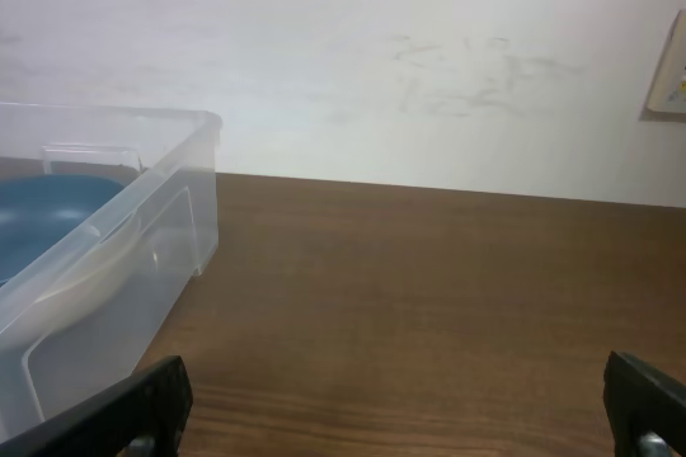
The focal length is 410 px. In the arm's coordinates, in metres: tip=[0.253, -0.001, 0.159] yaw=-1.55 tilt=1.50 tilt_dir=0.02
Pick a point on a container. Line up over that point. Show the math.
Container: at (76, 312)
Spot straight below the gripper: below the image
Error right in the image ≈ -0.163 m
Error up in the image ≈ 0.102 m
Image right, in the arm's axes = (cos(yaw), sin(yaw)) = (cos(-1.55), sin(-1.55)) = (0.021, -1.000)
Image up, in the arm's axes = (-sin(yaw), cos(yaw)) = (1.000, 0.021)
Move = error right × image right + error up × image up = -0.163 × (0.021, -1.000) + 0.102 × (1.000, 0.021) = (0.099, 0.165) m
New position = tip + move = (0.253, -0.001) + (0.099, 0.165) = (0.352, 0.164) m
Length of the move = √(0.099² + 0.165²) = 0.192 m
Lined up before moving (within 0.02 m)? 0.192 ≥ 0.02, so no
